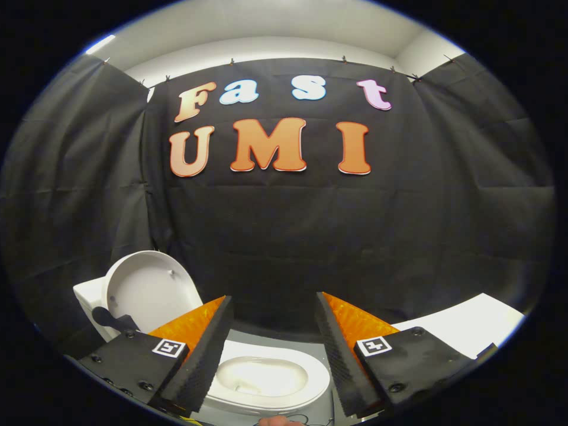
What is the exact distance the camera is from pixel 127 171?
0.961 m

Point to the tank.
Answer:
(87,295)

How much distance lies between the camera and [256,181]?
1.034m

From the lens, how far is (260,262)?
3.539 feet

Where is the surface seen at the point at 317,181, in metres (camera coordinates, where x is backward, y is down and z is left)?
(-0.980, -0.190, -0.176)

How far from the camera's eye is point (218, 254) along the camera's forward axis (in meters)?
1.129

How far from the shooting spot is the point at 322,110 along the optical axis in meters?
0.939

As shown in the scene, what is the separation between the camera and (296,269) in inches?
41.06

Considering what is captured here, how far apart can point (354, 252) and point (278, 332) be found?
86.2cm

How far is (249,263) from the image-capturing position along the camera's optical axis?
1.092m

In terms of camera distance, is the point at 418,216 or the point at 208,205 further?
the point at 208,205

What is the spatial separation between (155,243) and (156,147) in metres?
0.841

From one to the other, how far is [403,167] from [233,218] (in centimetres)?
104.0

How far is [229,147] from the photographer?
3.414 ft

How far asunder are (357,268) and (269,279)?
1.708 ft

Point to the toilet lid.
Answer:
[147,290]

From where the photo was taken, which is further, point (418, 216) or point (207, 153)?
point (207, 153)

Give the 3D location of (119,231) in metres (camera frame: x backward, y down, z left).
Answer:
(-0.881, 0.132, 1.069)

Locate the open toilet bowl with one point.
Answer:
[265,378]

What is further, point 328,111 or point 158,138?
point 158,138
